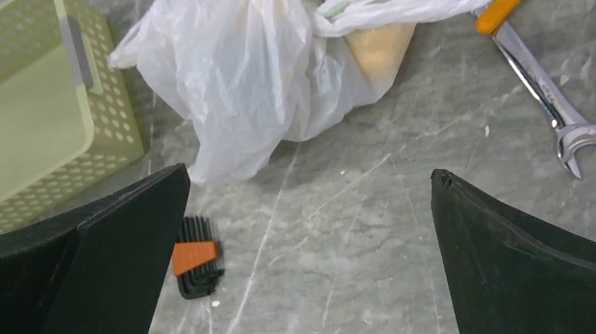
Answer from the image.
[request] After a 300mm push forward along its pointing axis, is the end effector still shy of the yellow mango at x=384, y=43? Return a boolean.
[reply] False
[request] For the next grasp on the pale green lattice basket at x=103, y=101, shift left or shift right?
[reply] Left.
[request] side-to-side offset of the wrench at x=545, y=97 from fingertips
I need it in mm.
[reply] 187mm right.
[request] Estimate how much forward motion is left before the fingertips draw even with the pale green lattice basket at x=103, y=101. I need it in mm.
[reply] 199mm.
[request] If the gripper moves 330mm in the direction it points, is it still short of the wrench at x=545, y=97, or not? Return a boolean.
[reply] False
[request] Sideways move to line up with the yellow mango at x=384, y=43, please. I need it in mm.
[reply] 55mm right.
